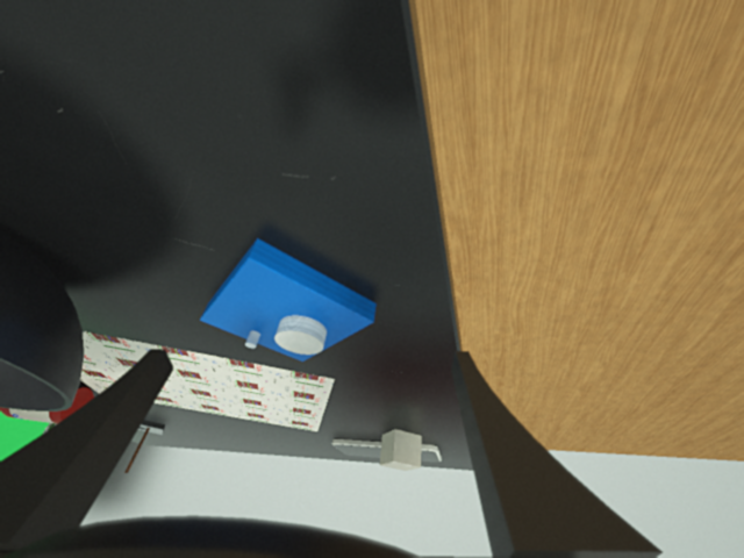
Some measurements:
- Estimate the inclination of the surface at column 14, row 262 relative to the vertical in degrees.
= 42
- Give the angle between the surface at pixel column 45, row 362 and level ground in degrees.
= 77
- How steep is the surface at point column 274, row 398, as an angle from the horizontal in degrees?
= 0
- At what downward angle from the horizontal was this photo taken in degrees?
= 38
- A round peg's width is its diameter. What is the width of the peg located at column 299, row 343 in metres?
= 0.030
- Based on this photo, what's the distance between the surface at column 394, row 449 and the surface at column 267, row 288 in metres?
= 0.309
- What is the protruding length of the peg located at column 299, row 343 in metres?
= 0.010
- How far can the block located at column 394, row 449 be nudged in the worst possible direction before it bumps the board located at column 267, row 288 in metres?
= 0.220
